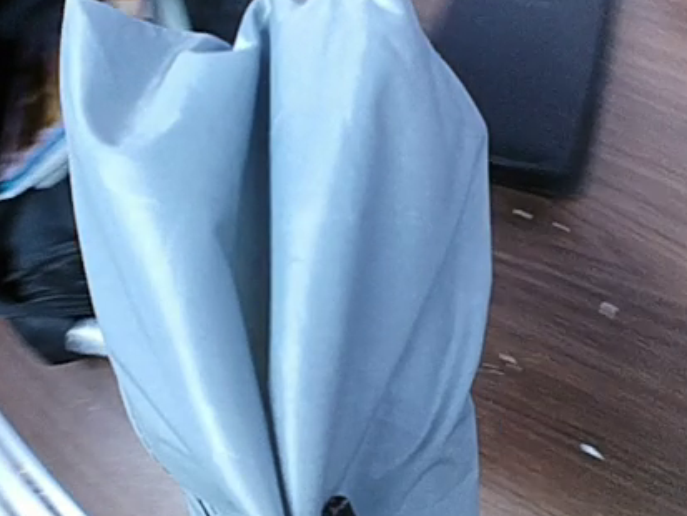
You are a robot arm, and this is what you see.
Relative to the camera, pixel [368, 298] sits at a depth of 3.6 inches.
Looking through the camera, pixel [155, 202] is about 3.3 inches away.
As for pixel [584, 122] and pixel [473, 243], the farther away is pixel [584, 122].
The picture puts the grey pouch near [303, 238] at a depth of 3.4 inches.
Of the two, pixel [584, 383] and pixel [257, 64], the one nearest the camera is pixel [257, 64].
